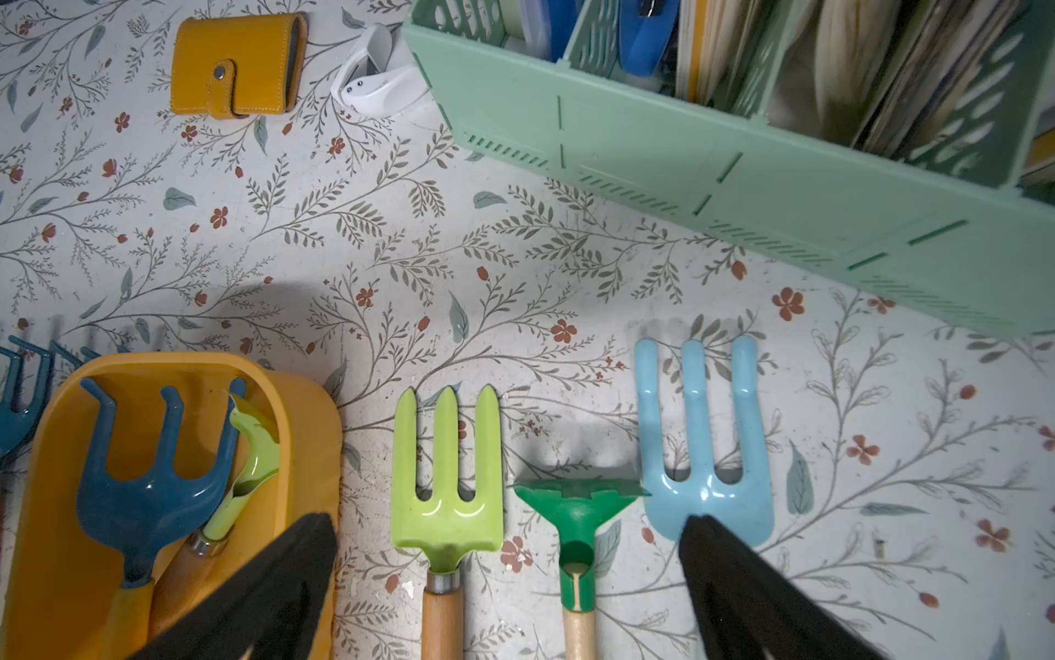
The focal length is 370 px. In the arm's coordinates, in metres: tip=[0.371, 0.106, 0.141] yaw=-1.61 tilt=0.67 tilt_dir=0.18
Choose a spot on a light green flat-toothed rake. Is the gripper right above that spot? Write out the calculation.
Light green flat-toothed rake: at (252, 457)
Spot straight below the gripper: (552, 457)
Gap right in the picture ≈ -0.198 m
Gap up in the picture ≈ -0.005 m
Picture right, in the arm's axes = (cos(yaw), sin(yaw)) = (cos(-1.61), sin(-1.61)) = (-0.039, -0.999)
Picture up, in the arm's axes = (-sin(yaw), cos(yaw)) = (0.999, -0.039)
Move = gap right * picture right + gap up * picture up = -0.198 * (-0.039, -0.999) + (-0.005) * (0.999, -0.039) = (0.003, 0.198) m
Target = tip + move = (0.371, 0.106) + (0.003, 0.198) = (0.374, 0.304) m
Length of the move = sqrt(0.003^2 + 0.198^2) = 0.198 m
Lined up (within 0.02 m)? 0.198 >= 0.02, so no
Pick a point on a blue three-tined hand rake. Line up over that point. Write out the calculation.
Blue three-tined hand rake: at (149, 496)
Spot straight below the gripper: (552, 457)
Gap right in the picture ≈ -0.260 m
Gap up in the picture ≈ -0.028 m
Picture right, in the arm's axes = (cos(yaw), sin(yaw)) = (cos(-1.61), sin(-1.61)) = (-0.039, -0.999)
Picture up, in the arm's axes = (-sin(yaw), cos(yaw)) = (0.999, -0.039)
Move = gap right * picture right + gap up * picture up = -0.260 * (-0.039, -0.999) + (-0.028) * (0.999, -0.039) = (-0.018, 0.261) m
Target = tip + move = (0.371, 0.106) + (-0.018, 0.261) = (0.353, 0.367) m
Length of the move = sqrt((-0.018)^2 + 0.261^2) = 0.262 m
Lined up already (within 0.02 m)? 0.262 >= 0.02, so no
